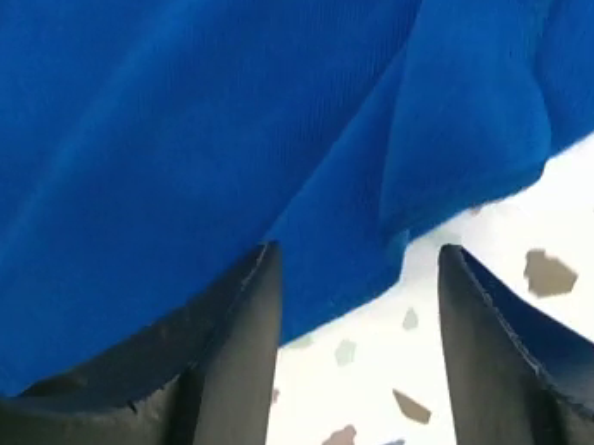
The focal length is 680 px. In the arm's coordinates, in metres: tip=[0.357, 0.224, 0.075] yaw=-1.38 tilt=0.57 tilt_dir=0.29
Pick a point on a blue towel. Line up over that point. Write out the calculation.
Blue towel: pixel (238, 0)
Spot straight below the gripper: (371, 190)
Offset right in the image ≈ -0.038 m
Offset up in the image ≈ 0.052 m
Image right, in the arm's axes = (cos(yaw), sin(yaw)) = (cos(-1.38), sin(-1.38)) = (0.190, -0.982)
Image up, in the arm's axes = (-sin(yaw), cos(yaw)) = (0.982, 0.190)
Move = offset right × image right + offset up × image up = -0.038 × (0.190, -0.982) + 0.052 × (0.982, 0.190) = (0.044, 0.047) m
Target = tip + move = (0.357, 0.224) + (0.044, 0.047) = (0.401, 0.271) m
Distance to move = √(0.044² + 0.047²) = 0.064 m
Lined up before the move (within 0.02 m)? 0.064 ≥ 0.02, so no
